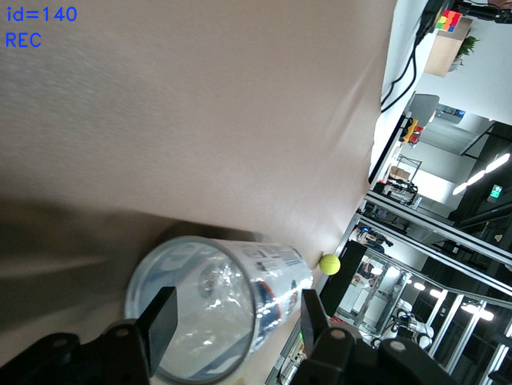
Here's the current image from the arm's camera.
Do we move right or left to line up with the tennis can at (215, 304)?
To bring the tool in line with the tennis can at (215, 304), nudge it left.

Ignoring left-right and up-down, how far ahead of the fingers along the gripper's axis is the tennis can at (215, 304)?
The remaining forward travel before the fingers are even with the tennis can at (215, 304) is 2.9 cm.

